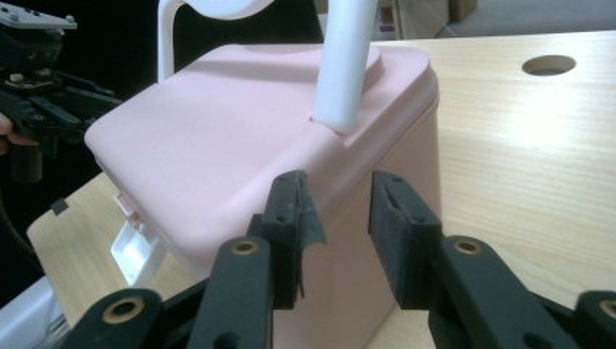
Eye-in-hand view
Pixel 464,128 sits 33cm from the camera.
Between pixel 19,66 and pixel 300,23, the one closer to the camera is pixel 19,66.
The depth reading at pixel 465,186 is 28cm.
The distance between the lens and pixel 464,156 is 30cm.
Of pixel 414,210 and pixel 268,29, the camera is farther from pixel 268,29.
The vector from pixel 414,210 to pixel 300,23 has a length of 150cm.
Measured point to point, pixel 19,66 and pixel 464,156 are 40cm apart.
